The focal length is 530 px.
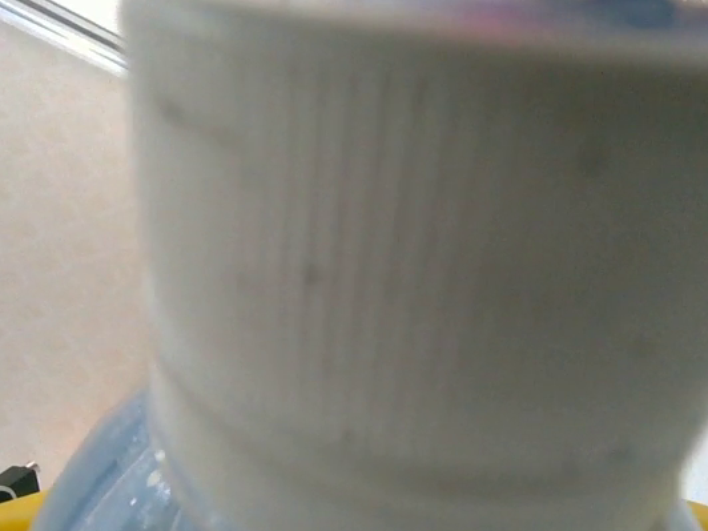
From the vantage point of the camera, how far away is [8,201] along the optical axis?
2.146 ft

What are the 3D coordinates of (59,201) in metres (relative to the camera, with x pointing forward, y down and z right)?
(0.689, -0.084, -0.389)

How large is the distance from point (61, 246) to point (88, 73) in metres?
0.249

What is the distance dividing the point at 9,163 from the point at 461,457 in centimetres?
73.2

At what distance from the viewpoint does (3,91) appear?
671 mm

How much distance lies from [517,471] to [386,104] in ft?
0.297

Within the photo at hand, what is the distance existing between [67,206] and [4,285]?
12.7cm

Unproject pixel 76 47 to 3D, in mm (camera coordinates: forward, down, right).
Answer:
(719, -297, -378)

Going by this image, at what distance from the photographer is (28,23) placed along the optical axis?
2.257 feet

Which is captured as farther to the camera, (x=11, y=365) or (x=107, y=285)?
(x=107, y=285)

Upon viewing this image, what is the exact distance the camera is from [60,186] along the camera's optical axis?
693mm

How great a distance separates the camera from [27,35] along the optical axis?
2.285ft

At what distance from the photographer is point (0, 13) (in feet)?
2.213

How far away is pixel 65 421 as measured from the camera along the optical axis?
2.135 feet

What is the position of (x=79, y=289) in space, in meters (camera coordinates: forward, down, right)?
(0.685, 0.032, -0.363)

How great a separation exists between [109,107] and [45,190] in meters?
0.153

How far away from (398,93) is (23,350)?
682mm

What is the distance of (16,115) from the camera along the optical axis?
67.5cm

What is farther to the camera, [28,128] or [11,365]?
[28,128]

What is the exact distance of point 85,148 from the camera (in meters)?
0.719
